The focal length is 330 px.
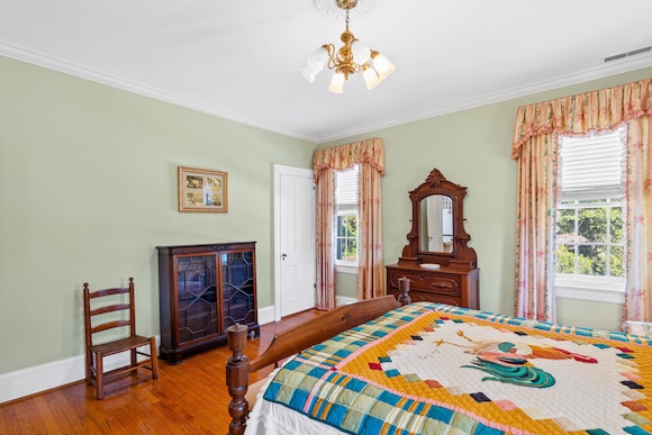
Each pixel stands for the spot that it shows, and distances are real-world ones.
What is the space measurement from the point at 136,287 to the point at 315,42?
273 cm

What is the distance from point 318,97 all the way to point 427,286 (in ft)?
7.62

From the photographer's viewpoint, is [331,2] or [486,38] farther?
[486,38]

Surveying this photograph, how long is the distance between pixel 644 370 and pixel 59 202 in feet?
12.6

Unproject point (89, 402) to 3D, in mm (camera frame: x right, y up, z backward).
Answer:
(-1757, -1380, -2432)

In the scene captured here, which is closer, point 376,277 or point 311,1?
point 311,1

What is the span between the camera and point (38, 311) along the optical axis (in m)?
2.61

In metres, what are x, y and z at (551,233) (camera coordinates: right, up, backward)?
(2.10, -0.15, -3.01)

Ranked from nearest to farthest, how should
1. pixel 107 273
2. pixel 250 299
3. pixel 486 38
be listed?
pixel 486 38 → pixel 107 273 → pixel 250 299

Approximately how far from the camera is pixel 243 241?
4109 mm

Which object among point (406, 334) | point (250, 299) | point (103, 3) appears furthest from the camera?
point (250, 299)

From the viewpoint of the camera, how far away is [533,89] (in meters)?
3.19

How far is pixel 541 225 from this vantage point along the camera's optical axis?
305 centimetres

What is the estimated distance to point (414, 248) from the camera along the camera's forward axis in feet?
12.9

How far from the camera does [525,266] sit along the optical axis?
3134 millimetres

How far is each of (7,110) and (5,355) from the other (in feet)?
6.05

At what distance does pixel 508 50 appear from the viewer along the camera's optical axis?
8.40 ft

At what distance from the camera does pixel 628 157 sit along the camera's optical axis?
2701 millimetres

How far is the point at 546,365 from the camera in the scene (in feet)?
4.33

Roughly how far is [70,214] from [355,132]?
3363 millimetres

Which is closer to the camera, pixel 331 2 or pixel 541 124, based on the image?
pixel 331 2

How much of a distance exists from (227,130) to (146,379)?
2.70 m

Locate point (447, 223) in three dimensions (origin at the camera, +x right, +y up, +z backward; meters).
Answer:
(1.40, -0.07, -3.73)
